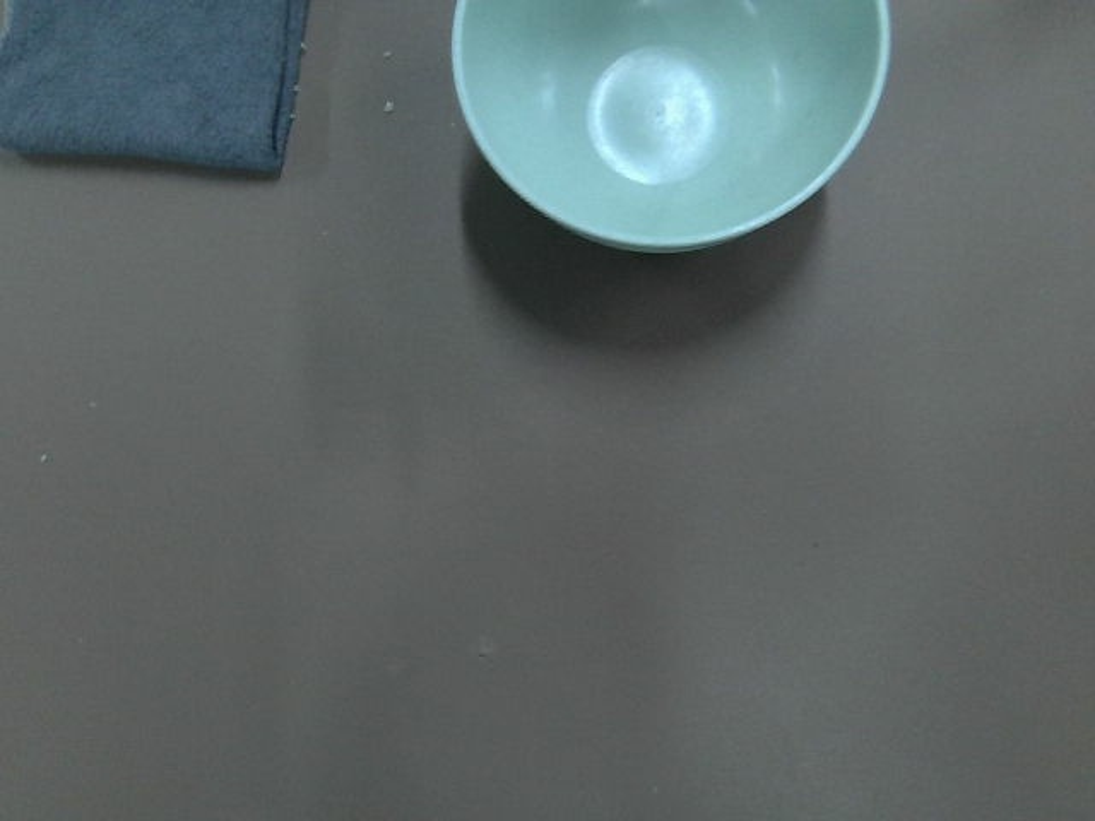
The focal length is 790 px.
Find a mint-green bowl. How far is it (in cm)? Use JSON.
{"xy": [656, 124], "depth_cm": 29.3}
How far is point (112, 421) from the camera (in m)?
0.309
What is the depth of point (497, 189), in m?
0.303
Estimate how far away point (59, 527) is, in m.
0.307
